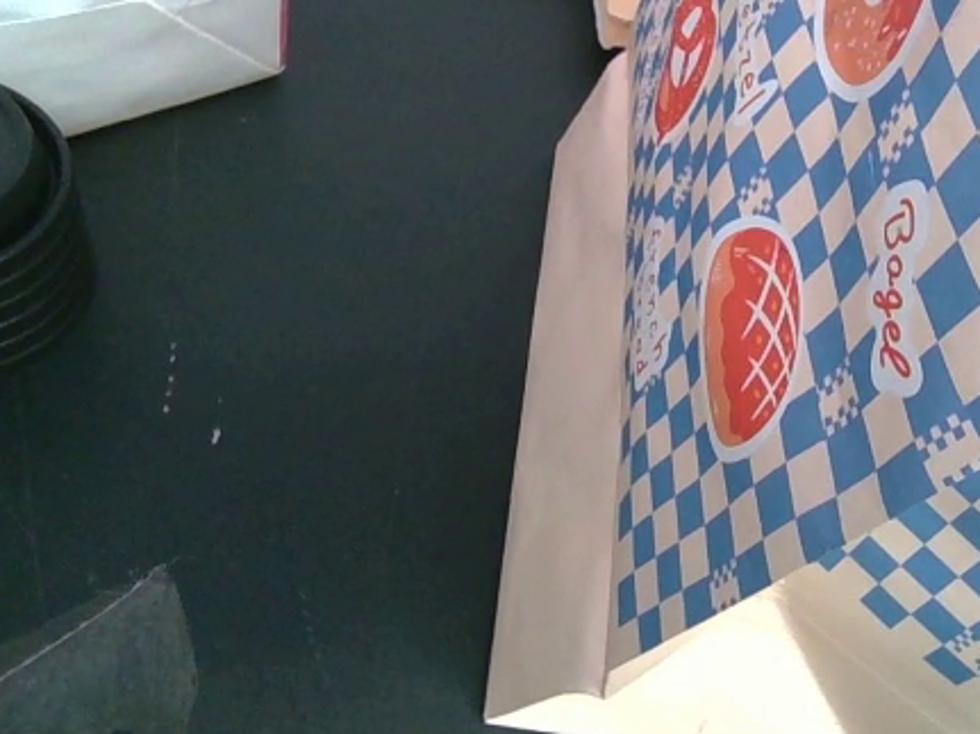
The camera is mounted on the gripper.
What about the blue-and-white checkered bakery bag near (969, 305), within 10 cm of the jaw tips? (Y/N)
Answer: Y.
